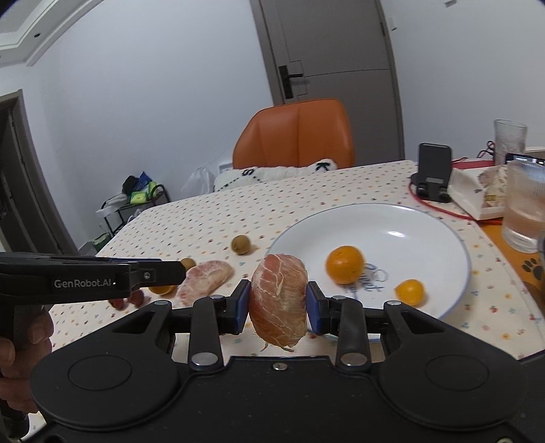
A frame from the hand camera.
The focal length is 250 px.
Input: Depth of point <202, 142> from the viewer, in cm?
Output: 175.9 centimeters or so.
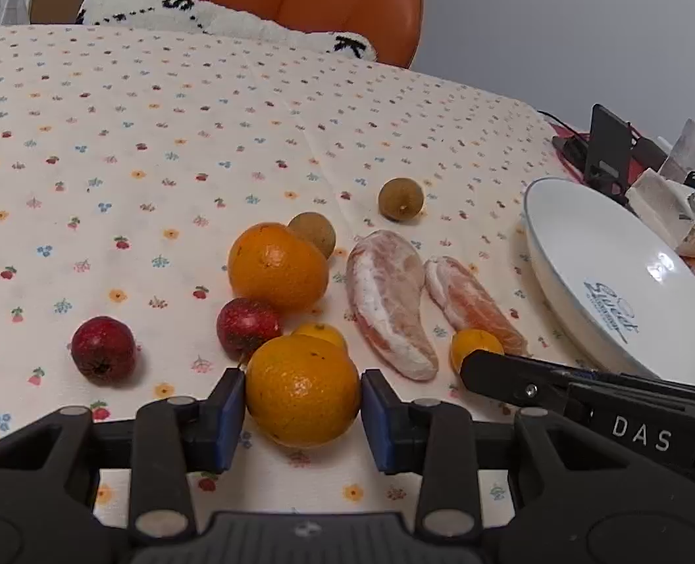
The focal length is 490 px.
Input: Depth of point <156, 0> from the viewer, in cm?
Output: 61.6 centimeters or so.
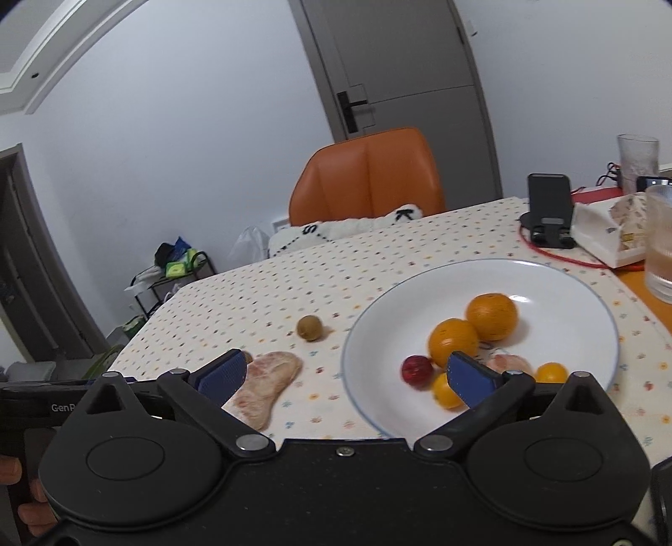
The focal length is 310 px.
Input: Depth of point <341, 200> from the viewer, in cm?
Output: 90.1 centimeters or so.
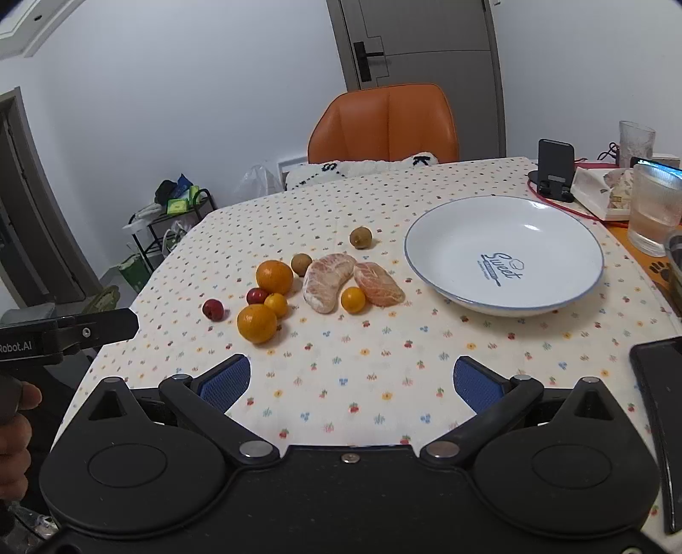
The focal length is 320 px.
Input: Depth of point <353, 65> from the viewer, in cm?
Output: 143.9 centimeters or so.
